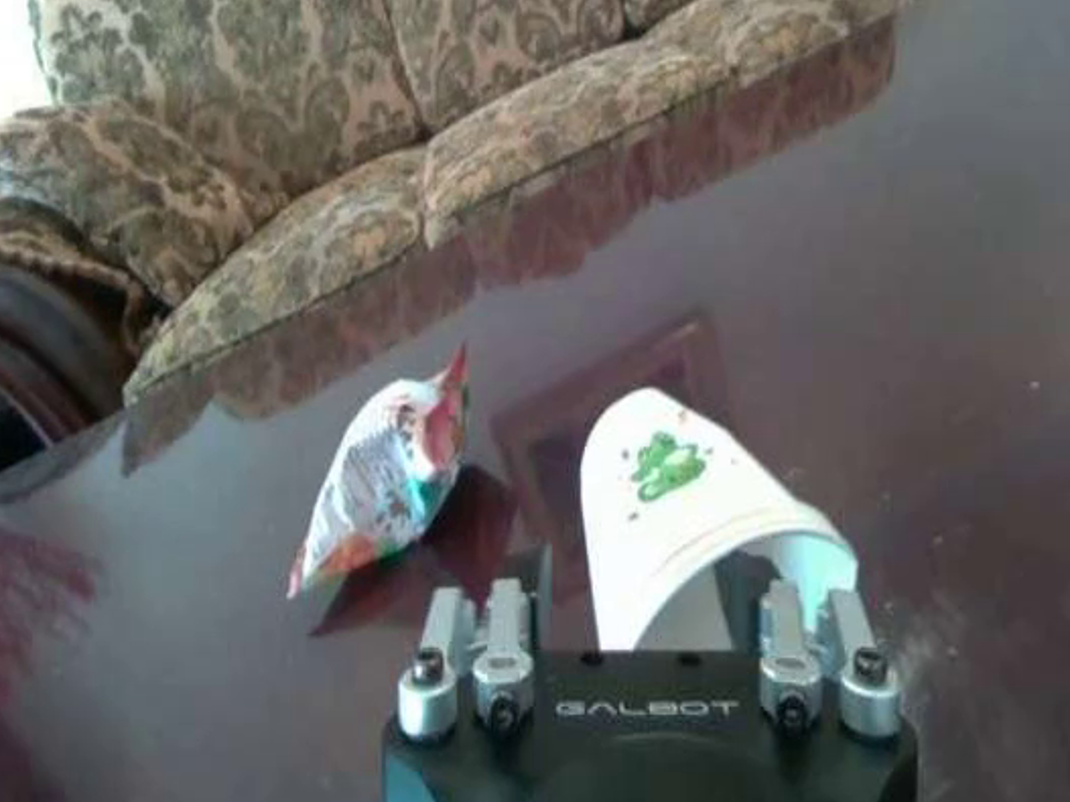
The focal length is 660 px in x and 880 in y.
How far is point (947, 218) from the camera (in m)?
0.411
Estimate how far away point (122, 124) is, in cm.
127.6
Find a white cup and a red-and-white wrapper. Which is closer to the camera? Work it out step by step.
White cup: at (677, 510), depth ≈ 20.9 cm
Red-and-white wrapper: at (384, 470), depth ≈ 33.0 cm
Compare the depths: 20.9 < 33.0
Closer: white cup
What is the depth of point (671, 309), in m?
0.449
